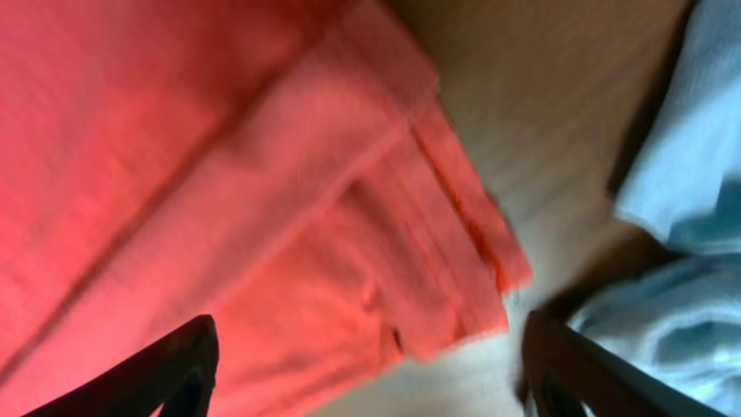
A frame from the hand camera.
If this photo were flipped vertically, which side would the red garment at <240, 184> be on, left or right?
left
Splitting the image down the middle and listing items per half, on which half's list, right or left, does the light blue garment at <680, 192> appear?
right
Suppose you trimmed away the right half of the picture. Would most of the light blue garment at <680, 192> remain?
no
